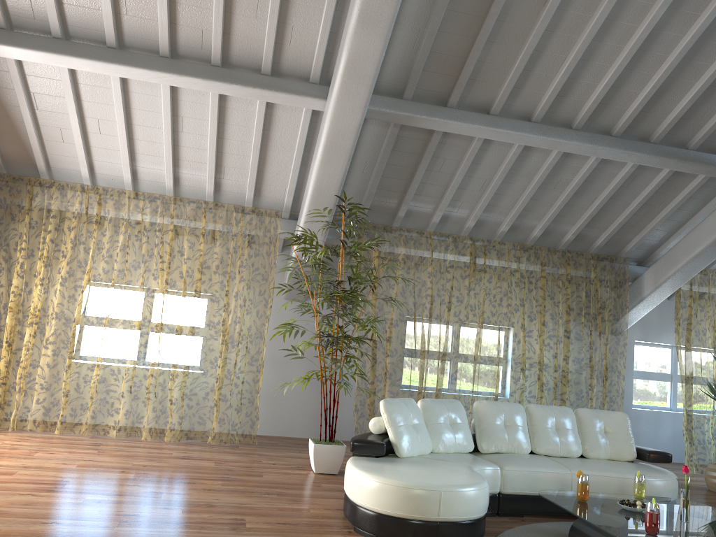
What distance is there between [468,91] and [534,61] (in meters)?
0.62

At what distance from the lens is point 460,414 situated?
200 inches

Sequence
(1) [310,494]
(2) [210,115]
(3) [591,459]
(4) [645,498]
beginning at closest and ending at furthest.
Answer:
(4) [645,498]
(1) [310,494]
(3) [591,459]
(2) [210,115]

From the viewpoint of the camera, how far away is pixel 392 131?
236 inches

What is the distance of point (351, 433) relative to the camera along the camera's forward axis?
766cm

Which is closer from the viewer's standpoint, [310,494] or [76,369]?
[310,494]

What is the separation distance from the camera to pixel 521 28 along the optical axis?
5.12 metres

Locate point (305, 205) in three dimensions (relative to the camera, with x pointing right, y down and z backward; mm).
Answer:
(-517, -628, -6157)

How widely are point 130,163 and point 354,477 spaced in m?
4.14

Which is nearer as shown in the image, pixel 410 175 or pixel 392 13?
pixel 392 13

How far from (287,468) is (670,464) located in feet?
18.2

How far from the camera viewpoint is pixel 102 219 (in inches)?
571

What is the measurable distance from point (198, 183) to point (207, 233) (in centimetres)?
747

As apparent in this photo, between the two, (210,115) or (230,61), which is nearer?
(230,61)

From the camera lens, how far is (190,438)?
41.9 feet

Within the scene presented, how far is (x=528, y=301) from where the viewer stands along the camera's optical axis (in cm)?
1257

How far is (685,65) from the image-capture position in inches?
214

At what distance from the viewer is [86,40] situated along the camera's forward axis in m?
5.20

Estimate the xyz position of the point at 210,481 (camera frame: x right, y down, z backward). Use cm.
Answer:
(-115, 166, -484)

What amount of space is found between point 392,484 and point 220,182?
13.4ft

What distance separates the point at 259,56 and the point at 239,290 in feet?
25.4

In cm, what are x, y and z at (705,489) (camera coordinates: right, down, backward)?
(368, 235, -658)

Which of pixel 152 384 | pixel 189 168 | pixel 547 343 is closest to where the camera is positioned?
pixel 189 168
